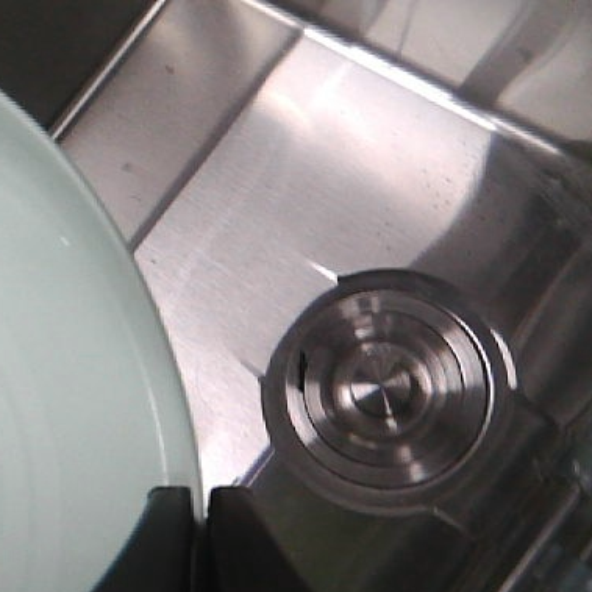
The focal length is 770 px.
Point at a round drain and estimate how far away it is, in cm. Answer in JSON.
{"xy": [385, 381], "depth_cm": 44.4}
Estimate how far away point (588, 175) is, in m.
0.415
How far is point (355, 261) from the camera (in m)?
0.469
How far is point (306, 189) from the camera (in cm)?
49.1
